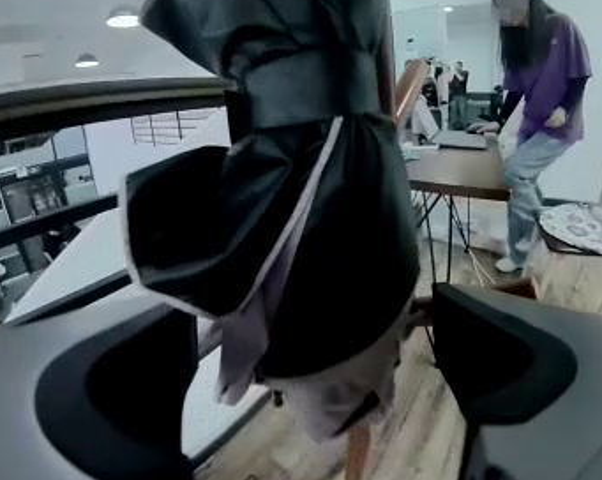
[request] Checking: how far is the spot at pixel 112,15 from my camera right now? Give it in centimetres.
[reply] Its depth is about 241.1 centimetres.
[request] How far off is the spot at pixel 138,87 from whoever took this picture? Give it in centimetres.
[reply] 46.2 centimetres.
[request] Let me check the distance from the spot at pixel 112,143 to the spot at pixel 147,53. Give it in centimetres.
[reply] Roughly 264.0 centimetres in a straight line.
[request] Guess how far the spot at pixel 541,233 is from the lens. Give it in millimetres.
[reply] Somewhere near 885 millimetres.
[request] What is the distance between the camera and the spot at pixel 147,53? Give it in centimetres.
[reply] It's about 475.3 centimetres away.
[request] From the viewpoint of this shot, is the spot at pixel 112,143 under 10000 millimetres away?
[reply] yes
